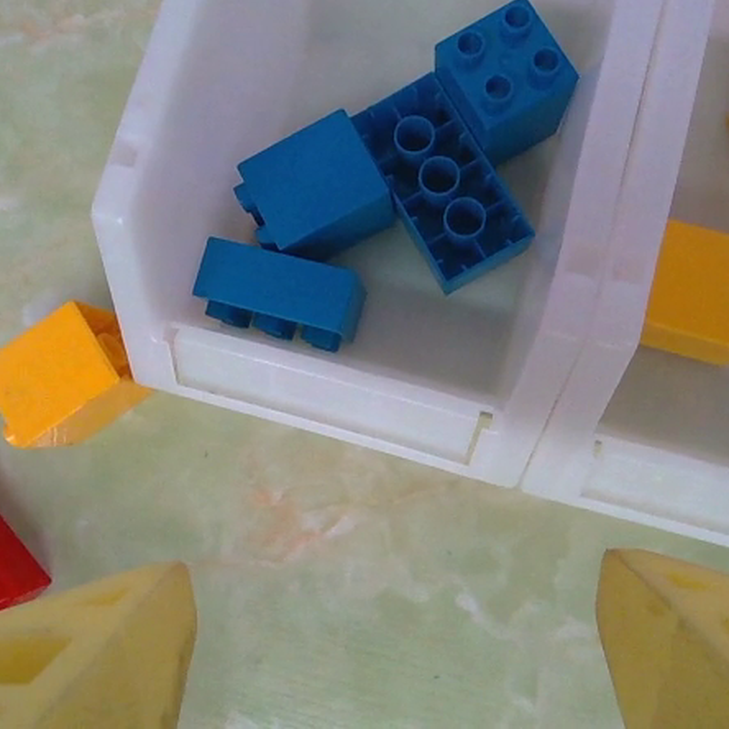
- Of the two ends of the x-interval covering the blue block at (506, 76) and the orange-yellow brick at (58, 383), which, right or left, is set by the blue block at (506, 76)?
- Right
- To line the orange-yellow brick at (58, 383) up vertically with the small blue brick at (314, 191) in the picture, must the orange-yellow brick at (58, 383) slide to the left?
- No
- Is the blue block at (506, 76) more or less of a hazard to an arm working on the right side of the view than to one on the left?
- More
